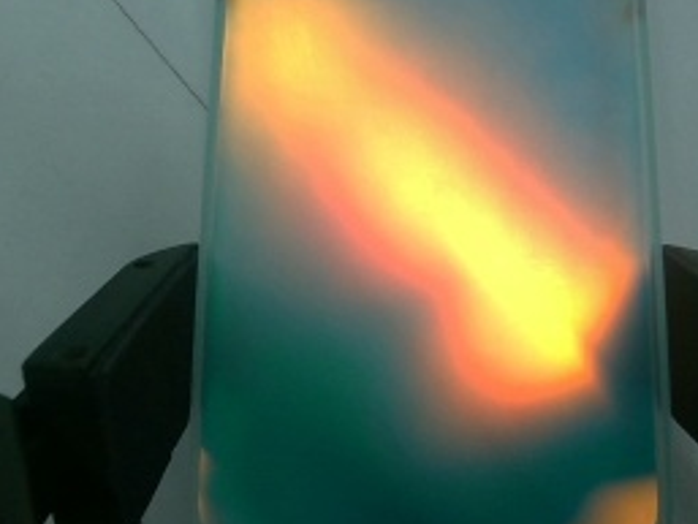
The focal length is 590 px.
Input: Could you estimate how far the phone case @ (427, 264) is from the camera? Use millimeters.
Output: 80 mm
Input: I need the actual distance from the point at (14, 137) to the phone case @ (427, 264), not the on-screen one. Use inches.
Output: 3.4 in
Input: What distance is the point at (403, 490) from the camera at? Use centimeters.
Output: 7.6 cm
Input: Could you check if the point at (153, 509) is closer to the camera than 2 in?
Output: no
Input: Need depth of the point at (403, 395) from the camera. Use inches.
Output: 3.0 in
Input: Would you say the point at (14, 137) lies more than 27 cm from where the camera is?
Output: no
